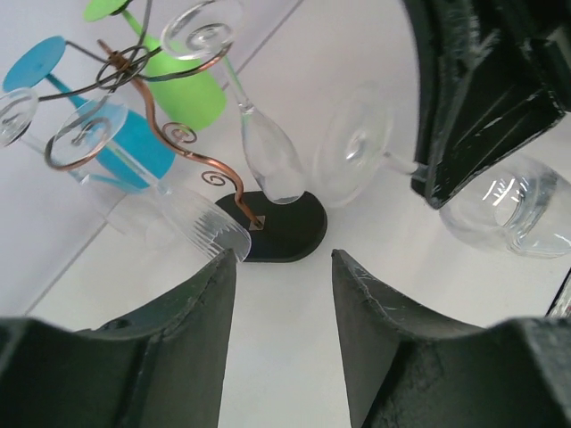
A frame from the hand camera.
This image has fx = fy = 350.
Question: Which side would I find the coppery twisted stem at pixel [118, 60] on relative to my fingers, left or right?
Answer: Left

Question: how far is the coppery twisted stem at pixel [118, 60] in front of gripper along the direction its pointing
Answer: About 215 millimetres

